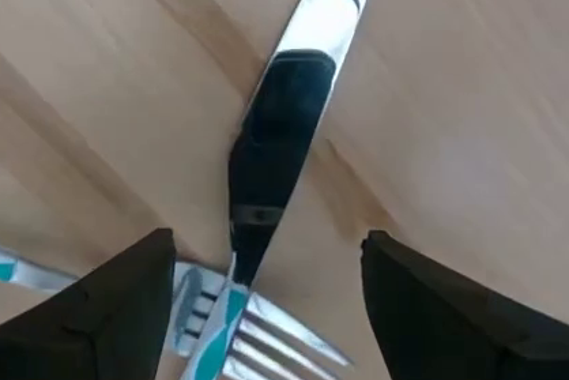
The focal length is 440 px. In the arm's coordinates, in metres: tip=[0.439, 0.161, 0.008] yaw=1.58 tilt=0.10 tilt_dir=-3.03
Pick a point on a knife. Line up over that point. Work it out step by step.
Knife: at (282, 125)
Spot straight below the gripper: (268, 236)
Offset right in the image ≈ 0.002 m
Offset up in the image ≈ 0.029 m
Image right, in the arm's axes = (cos(yaw), sin(yaw)) = (cos(1.58), sin(1.58)) = (-0.009, 1.000)
Image up, in the arm's axes = (-sin(yaw), cos(yaw)) = (-1.000, -0.009)
Move = offset right × image right + offset up × image up = 0.002 × (-0.009, 1.000) + 0.029 × (-1.000, -0.009) = (-0.029, 0.002) m
Target = tip + move = (0.439, 0.161) + (-0.029, 0.002) = (0.410, 0.163) m
Length of the move = √((-0.029)² + 0.002²) = 0.029 m
Lined up to begin with (within 0.02 m)? 0.029 ≥ 0.02, so no
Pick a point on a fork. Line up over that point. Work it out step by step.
Fork: at (257, 338)
Spot straight below the gripper: (268, 236)
Offset right in the image ≈ -0.001 m
Offset up in the image ≈ -0.032 m
Image right, in the arm's axes = (cos(yaw), sin(yaw)) = (cos(1.58), sin(1.58)) = (-0.009, 1.000)
Image up, in the arm's axes = (-sin(yaw), cos(yaw)) = (-1.000, -0.009)
Move = offset right × image right + offset up × image up = -0.001 × (-0.009, 1.000) + (-0.032) × (-1.000, -0.009) = (0.032, -0.001) m
Target = tip + move = (0.439, 0.161) + (0.032, -0.001) = (0.471, 0.160) m
Length of the move = √(0.032² + (-0.001)²) = 0.032 m
Lined up to begin with (within 0.02 m)? 0.032 ≥ 0.02, so no
